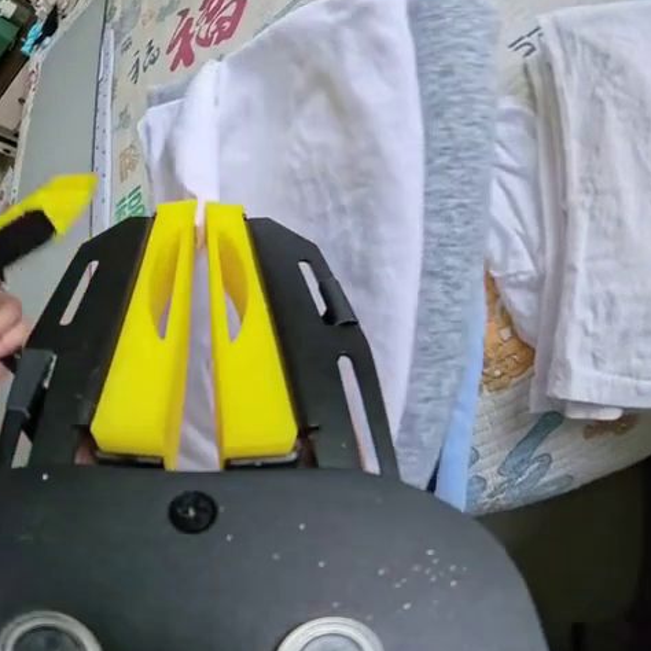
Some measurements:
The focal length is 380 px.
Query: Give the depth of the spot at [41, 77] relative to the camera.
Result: 121.4 centimeters
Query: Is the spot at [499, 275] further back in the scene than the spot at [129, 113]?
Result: No
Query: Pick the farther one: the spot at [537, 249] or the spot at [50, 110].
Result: The spot at [50, 110]
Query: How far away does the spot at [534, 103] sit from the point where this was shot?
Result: 42.8 centimeters
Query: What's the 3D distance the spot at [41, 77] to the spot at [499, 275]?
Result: 203.0 centimeters
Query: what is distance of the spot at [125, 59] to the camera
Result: 86.6 centimeters
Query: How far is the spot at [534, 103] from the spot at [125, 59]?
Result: 112.2 centimeters
